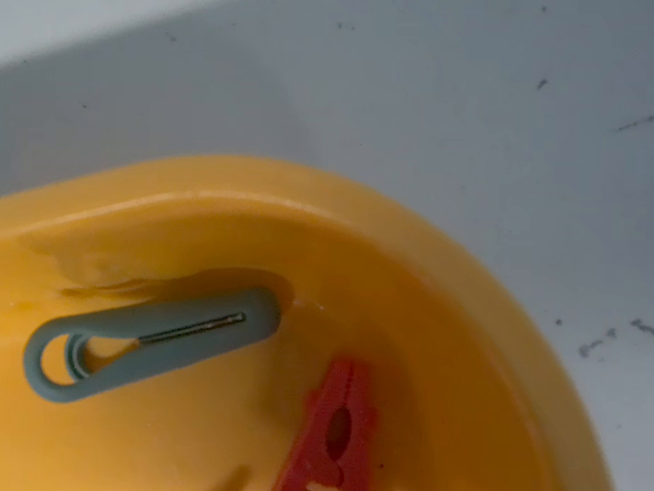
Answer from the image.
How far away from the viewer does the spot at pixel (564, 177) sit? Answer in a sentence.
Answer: Along the camera's viewing axis, the spot at pixel (564, 177) is 0.140 metres out.
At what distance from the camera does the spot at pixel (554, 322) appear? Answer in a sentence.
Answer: By my estimate, the spot at pixel (554, 322) is 0.136 metres from the camera.
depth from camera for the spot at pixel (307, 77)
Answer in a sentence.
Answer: The spot at pixel (307, 77) appears at a camera distance of 0.140 metres.
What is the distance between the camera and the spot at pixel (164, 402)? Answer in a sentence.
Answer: The distance from the camera to the spot at pixel (164, 402) is 0.125 metres.
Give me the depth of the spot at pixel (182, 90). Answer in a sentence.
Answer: Looking through the camera, the spot at pixel (182, 90) is about 0.138 metres away.
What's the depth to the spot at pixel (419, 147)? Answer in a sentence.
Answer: In camera coordinates, the spot at pixel (419, 147) has a depth of 0.139 metres.
